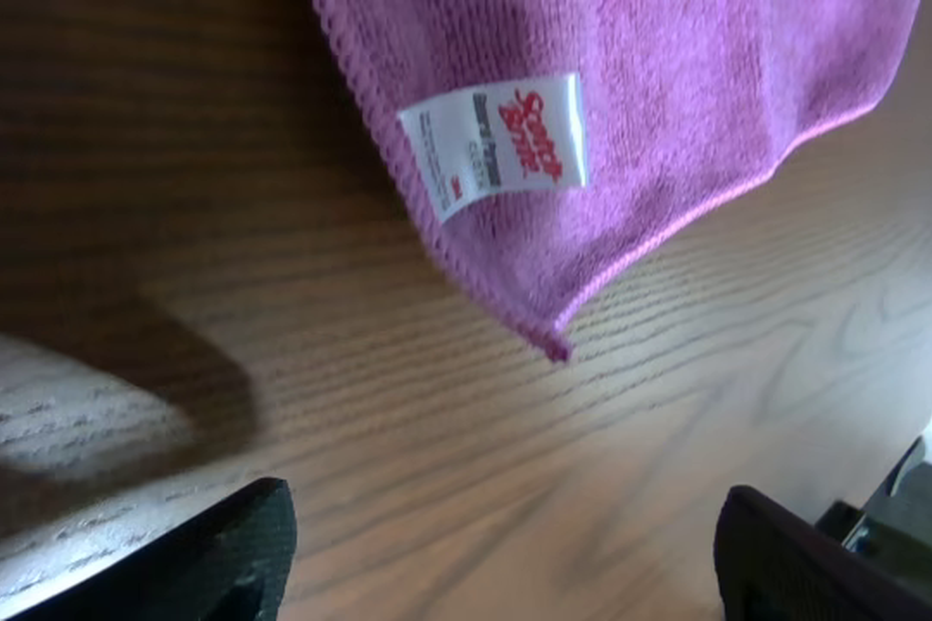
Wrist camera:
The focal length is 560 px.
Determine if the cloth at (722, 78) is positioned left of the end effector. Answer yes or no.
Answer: no
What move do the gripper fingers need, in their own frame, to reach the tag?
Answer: left: 0.0 inches, then up: 2.2 inches, then forward: 1.3 inches
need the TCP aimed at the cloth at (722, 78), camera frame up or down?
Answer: up
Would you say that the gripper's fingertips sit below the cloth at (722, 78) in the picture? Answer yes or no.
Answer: yes
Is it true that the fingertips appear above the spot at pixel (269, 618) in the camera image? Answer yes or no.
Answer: yes
